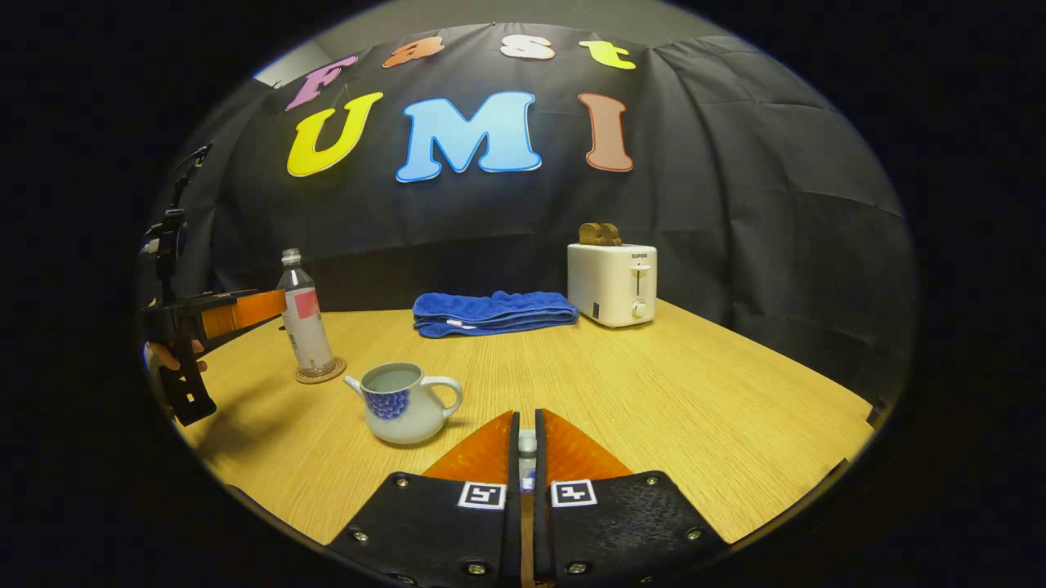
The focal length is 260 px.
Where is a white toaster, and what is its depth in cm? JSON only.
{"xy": [611, 272], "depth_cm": 44.5}
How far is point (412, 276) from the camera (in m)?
0.642
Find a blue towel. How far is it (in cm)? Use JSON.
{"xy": [507, 313], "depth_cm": 51.8}
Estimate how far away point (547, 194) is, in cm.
62.6
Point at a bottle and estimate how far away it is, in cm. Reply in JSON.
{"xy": [303, 323], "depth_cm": 25.9}
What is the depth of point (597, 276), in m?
0.477
